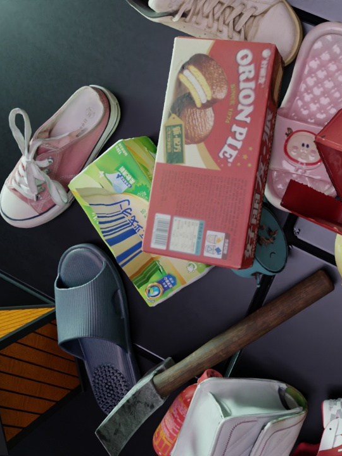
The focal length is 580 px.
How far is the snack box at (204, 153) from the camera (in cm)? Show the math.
Edge pixels: (230, 40), (197, 262)
True size across the view ≈ 24.3 cm
Size in the image = sqrt((230 - 197)^2 + (262 - 40)^2) = 224 px
Depth = focal length * true size / size in the image = 580 * 24.3 / 224 = 62.9 cm
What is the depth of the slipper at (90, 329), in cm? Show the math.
Edge pixels: (79, 244), (106, 414)
True size across the view ≈ 23.9 cm
Size in the image = sqrt((106 - 79)^2 + (414 - 244)^2) = 172 px
Depth = focal length * true size / size in the image = 580 * 23.9 / 172 = 80.6 cm
